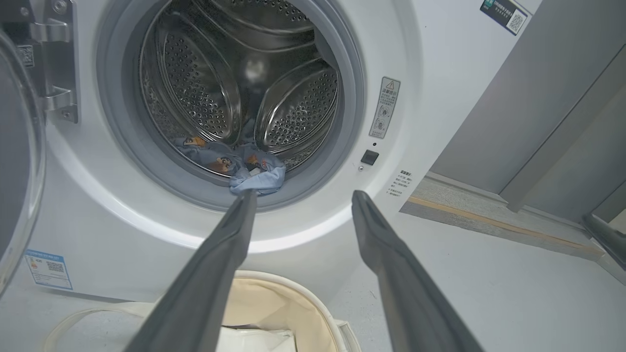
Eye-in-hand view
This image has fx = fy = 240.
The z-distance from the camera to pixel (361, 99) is 12.7 inches.
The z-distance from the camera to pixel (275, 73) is 24.5 inches.
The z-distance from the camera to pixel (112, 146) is 12.6 inches.
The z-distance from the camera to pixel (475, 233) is 53.8 inches.
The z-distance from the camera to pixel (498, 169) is 64.9 inches.
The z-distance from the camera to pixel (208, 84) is 24.4 inches.
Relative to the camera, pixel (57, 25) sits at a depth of 9.0 inches.
